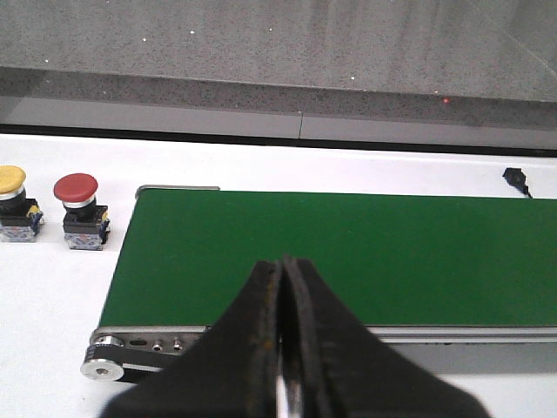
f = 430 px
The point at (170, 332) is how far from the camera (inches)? Roughly 11.8 inches
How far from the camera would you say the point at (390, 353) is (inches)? Roughly 2.7 inches
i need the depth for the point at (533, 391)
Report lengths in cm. Roughly 35.7 centimetres
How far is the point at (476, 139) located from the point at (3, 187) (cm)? Roughly 59.2 centimetres
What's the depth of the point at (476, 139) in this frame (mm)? Roughly 626 millimetres
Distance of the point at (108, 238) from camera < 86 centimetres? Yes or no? Yes
